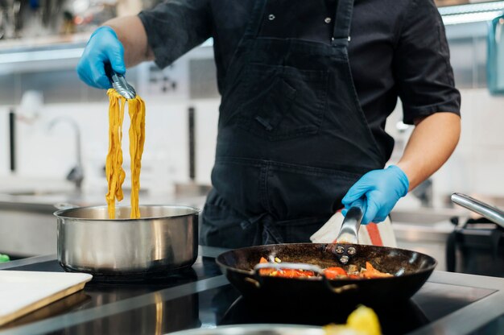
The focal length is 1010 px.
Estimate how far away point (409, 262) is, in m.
1.374
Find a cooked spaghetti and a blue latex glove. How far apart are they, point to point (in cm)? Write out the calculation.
Cooked spaghetti: at (117, 150), depth ≈ 164.3 cm
Blue latex glove: at (377, 193), depth ≈ 161.9 cm
Difference in the image plane ≈ 42.8 cm
Depth difference = 164.3 - 161.9 = 2.4 cm
Distance = √(difference in the image plane² + depth difference²) = √(42.8² + 2.4²) = 42.9 cm
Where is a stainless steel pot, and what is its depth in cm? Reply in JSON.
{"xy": [128, 241], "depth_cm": 141.6}
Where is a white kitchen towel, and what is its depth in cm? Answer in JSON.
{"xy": [365, 232], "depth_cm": 176.4}
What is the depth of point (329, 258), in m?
1.421
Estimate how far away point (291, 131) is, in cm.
184.5
